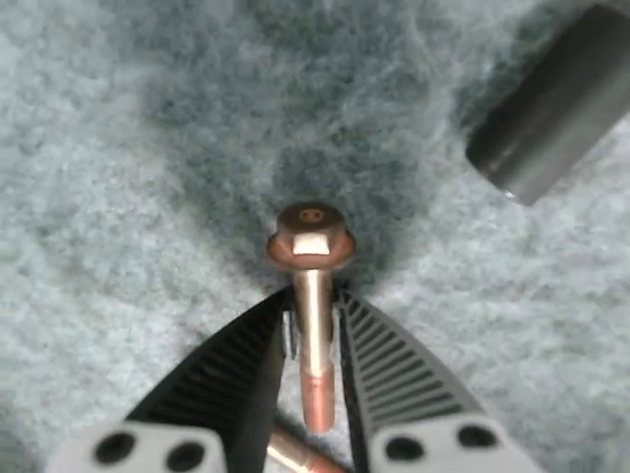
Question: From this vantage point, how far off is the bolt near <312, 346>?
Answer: 11.4 cm.

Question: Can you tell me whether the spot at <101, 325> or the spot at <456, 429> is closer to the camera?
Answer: The spot at <456, 429>.

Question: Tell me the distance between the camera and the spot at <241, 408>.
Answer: 9.0 cm.

